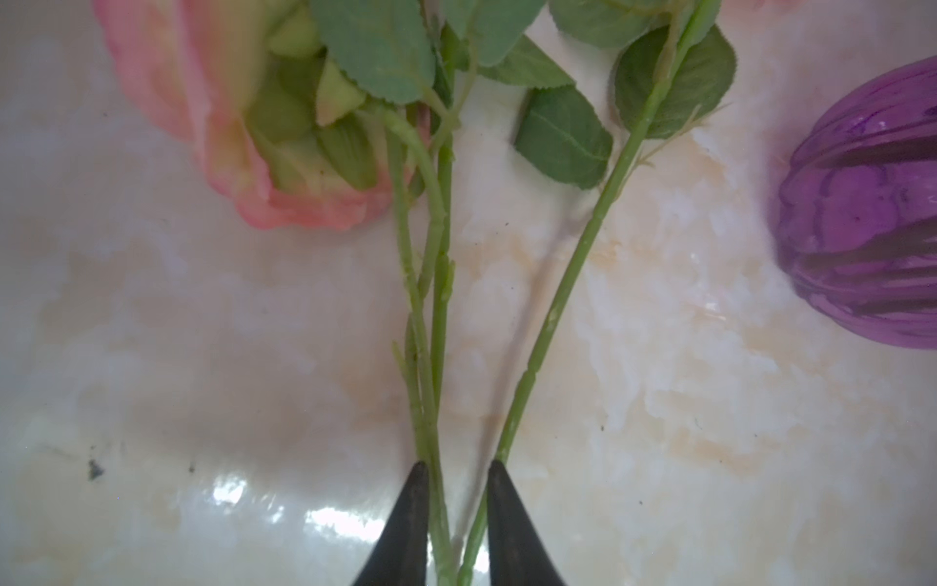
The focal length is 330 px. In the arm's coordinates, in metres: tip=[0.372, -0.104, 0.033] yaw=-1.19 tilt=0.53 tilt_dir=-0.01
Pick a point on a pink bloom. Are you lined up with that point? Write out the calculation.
Pink bloom: at (187, 47)
Spot straight below the gripper: (438, 447)
Offset right in the image ≈ -0.058 m
Offset up in the image ≈ 0.095 m
Image right, in the arm's axes = (cos(yaw), sin(yaw)) = (cos(-1.19), sin(-1.19)) = (0.372, -0.928)
Image up, in the arm's axes = (-sin(yaw), cos(yaw)) = (0.928, 0.372)
Move = offset right × image right + offset up × image up = -0.058 × (0.372, -0.928) + 0.095 × (0.928, 0.372) = (0.067, 0.089) m
Goal = tip + move = (0.372, -0.104) + (0.067, 0.089) = (0.439, -0.015) m
Distance to move = √(0.067² + 0.089²) = 0.111 m
Lined up (within 0.02 m)? 0.111 ≥ 0.02, so no
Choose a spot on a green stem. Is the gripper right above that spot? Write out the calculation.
Green stem: at (626, 159)
Spot straight below the gripper: (438, 447)
Offset right in the image ≈ 0.068 m
Offset up in the image ≈ 0.098 m
Image right, in the arm's axes = (cos(yaw), sin(yaw)) = (cos(-1.19), sin(-1.19)) = (0.372, -0.928)
Image up, in the arm's axes = (-sin(yaw), cos(yaw)) = (0.928, 0.372)
Move = offset right × image right + offset up × image up = 0.068 × (0.372, -0.928) + 0.098 × (0.928, 0.372) = (0.116, -0.027) m
Goal = tip + move = (0.372, -0.104) + (0.116, -0.027) = (0.488, -0.131) m
Distance to move = √(0.116² + (-0.027)²) = 0.119 m
Lined up (within 0.02 m)? 0.119 ≥ 0.02, so no
